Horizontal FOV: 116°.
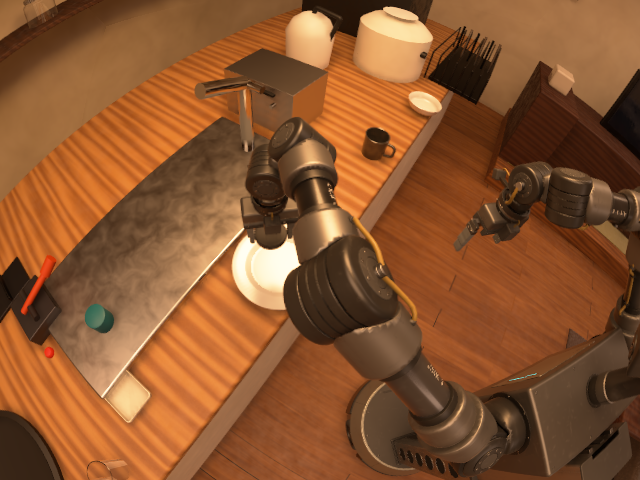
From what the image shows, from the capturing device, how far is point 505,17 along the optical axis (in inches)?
89.53

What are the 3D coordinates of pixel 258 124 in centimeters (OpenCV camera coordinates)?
(-23.6, -44.3, 114.4)

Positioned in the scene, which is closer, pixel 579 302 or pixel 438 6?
pixel 579 302

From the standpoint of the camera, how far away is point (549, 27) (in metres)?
2.053

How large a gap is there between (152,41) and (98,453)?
254.1 cm

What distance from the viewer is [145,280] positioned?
2.511ft

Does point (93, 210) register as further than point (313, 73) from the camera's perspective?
No

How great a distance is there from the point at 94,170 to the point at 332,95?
1035 mm

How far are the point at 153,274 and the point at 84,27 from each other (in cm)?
186.2

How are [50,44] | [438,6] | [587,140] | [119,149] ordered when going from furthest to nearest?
[438,6] > [587,140] > [50,44] > [119,149]

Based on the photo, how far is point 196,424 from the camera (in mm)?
627

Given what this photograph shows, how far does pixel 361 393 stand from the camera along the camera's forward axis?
1.373m

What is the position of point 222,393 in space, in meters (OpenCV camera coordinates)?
(-0.235, 0.369, 0.675)

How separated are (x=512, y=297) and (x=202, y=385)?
207.8 cm

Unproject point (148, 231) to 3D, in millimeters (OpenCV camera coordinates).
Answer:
(-506, -25, 840)

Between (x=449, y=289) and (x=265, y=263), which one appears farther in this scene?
(x=449, y=289)

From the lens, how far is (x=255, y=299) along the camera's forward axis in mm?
791

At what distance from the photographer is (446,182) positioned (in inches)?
94.48

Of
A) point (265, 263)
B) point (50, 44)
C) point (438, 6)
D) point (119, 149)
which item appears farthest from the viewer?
point (438, 6)

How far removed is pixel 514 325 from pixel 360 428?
131.6 cm

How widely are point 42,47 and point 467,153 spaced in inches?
134.22

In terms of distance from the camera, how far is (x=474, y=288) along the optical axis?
194.2cm

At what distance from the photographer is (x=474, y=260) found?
205.4cm
